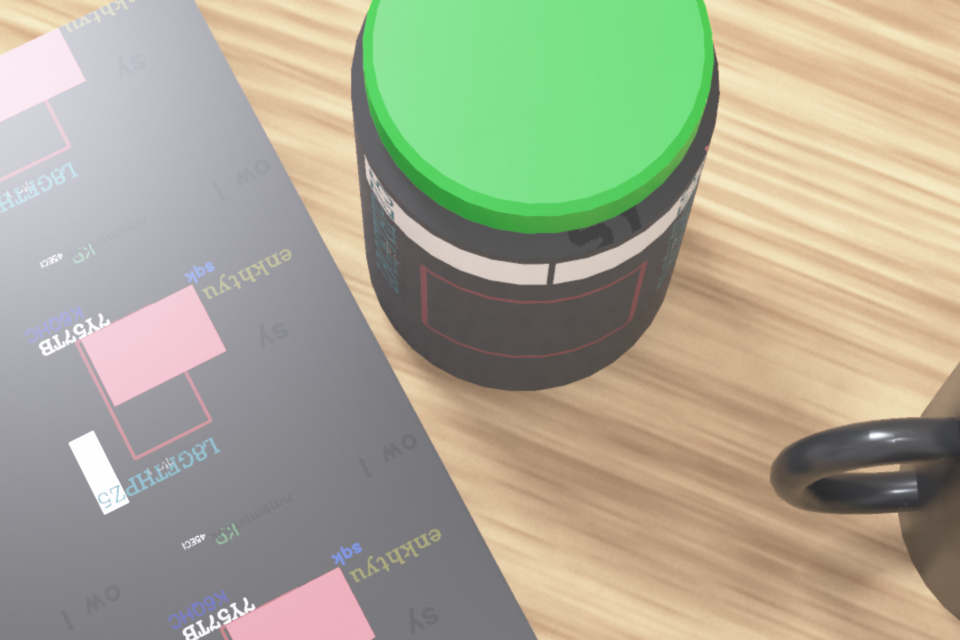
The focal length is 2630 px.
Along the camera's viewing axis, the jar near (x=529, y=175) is 52cm out.
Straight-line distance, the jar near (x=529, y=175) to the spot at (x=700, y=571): 15cm.
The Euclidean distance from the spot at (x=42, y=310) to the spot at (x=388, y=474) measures 9cm.
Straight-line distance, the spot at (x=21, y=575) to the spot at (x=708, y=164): 20cm.
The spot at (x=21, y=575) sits 62cm from the camera.
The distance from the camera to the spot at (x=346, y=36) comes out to 67cm.
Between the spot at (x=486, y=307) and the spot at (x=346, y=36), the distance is 12cm.
